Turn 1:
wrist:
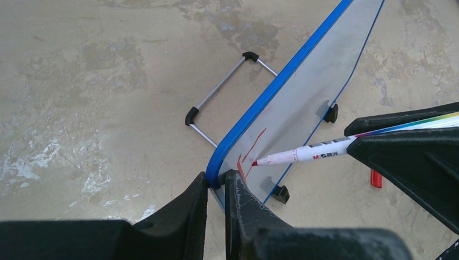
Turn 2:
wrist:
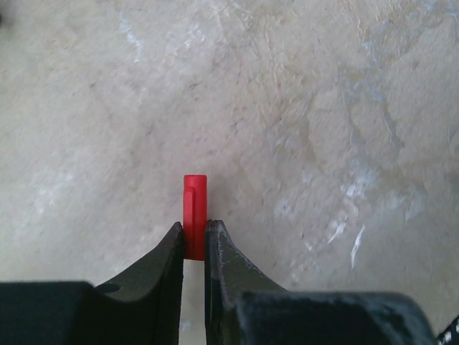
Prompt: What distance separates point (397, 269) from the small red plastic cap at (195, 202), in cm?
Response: 11.3 cm.

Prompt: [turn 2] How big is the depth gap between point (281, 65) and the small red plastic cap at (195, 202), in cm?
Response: 2.8 cm.

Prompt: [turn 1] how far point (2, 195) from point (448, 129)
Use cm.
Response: 38.0 cm.

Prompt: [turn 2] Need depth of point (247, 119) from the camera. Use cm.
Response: 16.5 cm.

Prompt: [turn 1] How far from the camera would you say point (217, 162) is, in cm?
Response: 12.3 cm.

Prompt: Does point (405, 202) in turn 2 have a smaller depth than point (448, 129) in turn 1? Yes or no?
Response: No.

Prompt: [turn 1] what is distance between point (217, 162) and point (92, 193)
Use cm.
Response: 22.8 cm.

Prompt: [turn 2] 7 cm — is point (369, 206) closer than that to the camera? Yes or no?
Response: No.

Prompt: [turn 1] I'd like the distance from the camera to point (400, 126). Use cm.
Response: 13.0 cm.

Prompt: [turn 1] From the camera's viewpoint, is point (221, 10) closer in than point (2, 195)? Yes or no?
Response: No.

